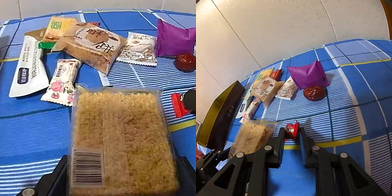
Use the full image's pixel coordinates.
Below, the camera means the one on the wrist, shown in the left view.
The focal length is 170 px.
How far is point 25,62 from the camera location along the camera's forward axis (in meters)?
0.191

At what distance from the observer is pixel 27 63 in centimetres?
19.0

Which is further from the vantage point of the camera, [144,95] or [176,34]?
[176,34]

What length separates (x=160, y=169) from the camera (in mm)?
91

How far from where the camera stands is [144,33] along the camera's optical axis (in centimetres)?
27.2

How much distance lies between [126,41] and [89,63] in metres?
0.064

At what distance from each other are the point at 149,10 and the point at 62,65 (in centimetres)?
31.9

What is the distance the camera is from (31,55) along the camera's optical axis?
199mm

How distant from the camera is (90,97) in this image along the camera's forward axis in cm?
13.3

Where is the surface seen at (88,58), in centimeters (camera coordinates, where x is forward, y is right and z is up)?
(19.1, -1.2, 4.5)

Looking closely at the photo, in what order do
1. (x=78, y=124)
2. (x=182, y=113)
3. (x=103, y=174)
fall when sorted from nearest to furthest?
(x=103, y=174), (x=78, y=124), (x=182, y=113)

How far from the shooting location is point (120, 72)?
0.186m

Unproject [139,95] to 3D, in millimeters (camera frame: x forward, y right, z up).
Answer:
(133, 32, 2)

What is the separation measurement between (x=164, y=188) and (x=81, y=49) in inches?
6.18

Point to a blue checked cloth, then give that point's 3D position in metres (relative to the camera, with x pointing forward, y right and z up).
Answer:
(27, 129), at (0.133, -0.059, -0.025)

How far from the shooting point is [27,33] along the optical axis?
0.272 metres

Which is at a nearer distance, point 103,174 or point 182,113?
point 103,174

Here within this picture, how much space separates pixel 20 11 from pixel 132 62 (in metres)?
0.345
